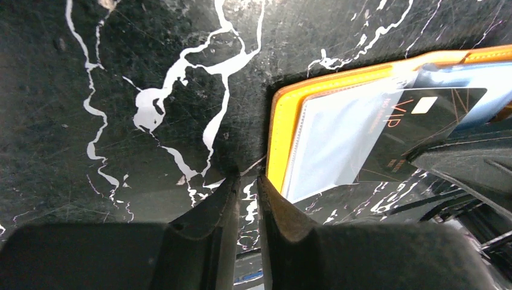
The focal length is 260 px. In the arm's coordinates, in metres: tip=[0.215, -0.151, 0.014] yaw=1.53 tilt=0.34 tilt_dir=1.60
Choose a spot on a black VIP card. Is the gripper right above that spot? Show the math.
Black VIP card: at (423, 127)
Going straight down, the gripper lands at: (245, 174)
Error right in the image ≈ 0.101 m
Error up in the image ≈ 0.022 m
Image right, in the arm's axes = (cos(yaw), sin(yaw)) = (cos(1.53), sin(1.53)) = (0.041, 0.999)
Image up, in the arm's axes = (-sin(yaw), cos(yaw)) = (-0.999, 0.041)
Move = error right × image right + error up × image up = 0.101 × (0.041, 0.999) + 0.022 × (-0.999, 0.041) = (-0.018, 0.102) m
Goal = tip + move = (0.215, -0.151) + (-0.018, 0.102) = (0.197, -0.049) m
Length of the move = √((-0.018)² + 0.102²) = 0.104 m
Lined up (within 0.02 m)? 0.104 ≥ 0.02, so no
